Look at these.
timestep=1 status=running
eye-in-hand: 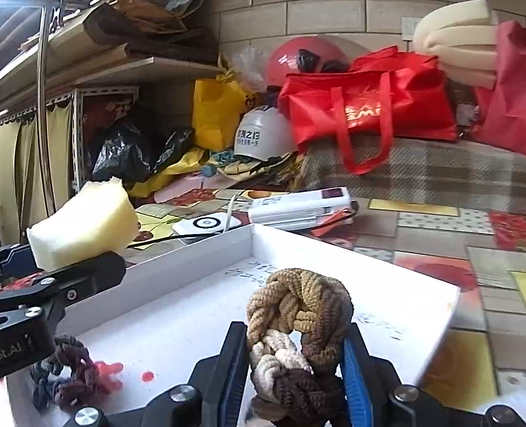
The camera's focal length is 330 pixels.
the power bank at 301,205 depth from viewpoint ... 466 millimetres.
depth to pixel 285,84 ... 783 millimetres.
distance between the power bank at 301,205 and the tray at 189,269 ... 196 millimetres.
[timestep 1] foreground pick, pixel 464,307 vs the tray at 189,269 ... Pixel 464,307.
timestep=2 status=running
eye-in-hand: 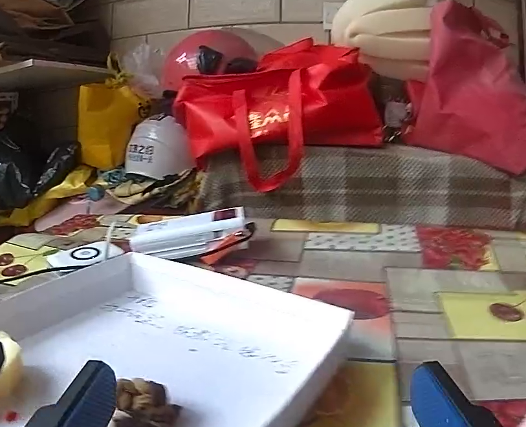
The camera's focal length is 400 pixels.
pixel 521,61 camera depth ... 815 millimetres.
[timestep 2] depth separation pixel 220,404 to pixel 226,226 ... 252 millimetres.
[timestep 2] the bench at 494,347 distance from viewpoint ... 292 millimetres.
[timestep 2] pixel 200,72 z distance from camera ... 869 millimetres.
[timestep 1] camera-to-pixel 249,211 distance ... 479 millimetres.
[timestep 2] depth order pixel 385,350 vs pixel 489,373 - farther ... Pixel 385,350.
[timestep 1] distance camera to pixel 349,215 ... 441 millimetres.
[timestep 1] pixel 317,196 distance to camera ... 478 millimetres.
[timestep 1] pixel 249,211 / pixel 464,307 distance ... 316 millimetres.
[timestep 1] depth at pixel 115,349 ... 236 millimetres.
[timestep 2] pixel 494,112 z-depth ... 621 millimetres.
